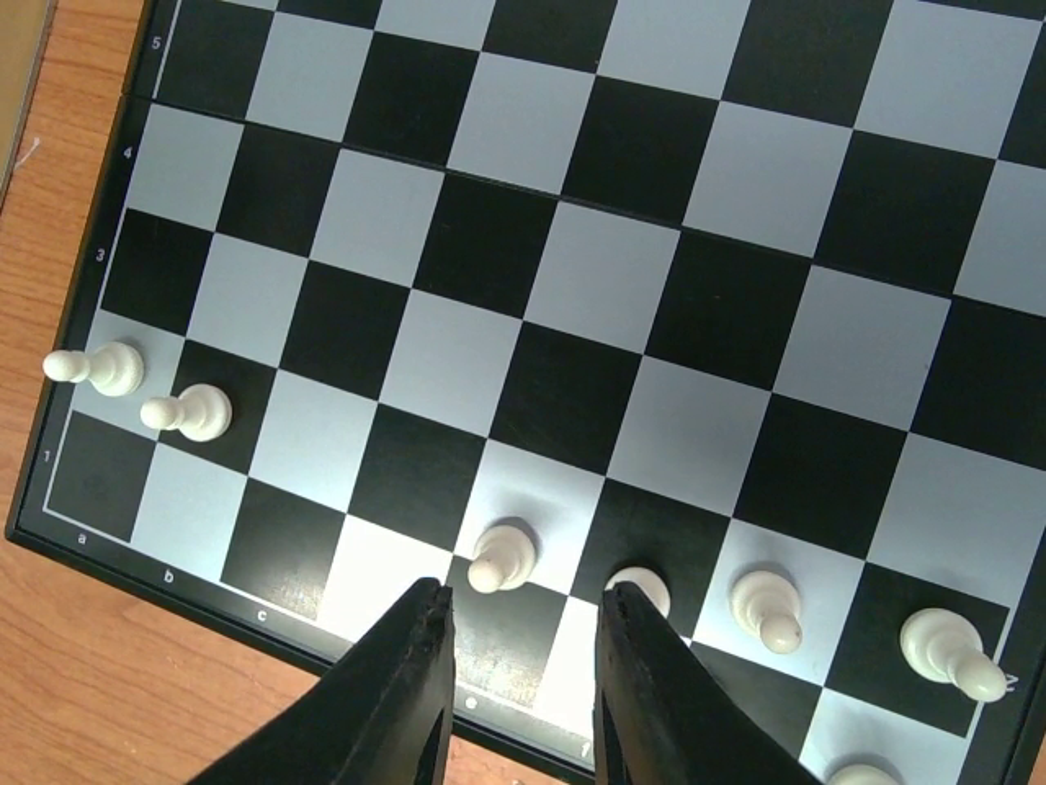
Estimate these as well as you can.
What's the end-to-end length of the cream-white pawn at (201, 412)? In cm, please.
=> 2.3
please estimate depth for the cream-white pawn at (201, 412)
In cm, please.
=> 17.4
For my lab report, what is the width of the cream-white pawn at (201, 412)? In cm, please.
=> 1.4
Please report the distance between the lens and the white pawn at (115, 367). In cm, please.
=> 18.0
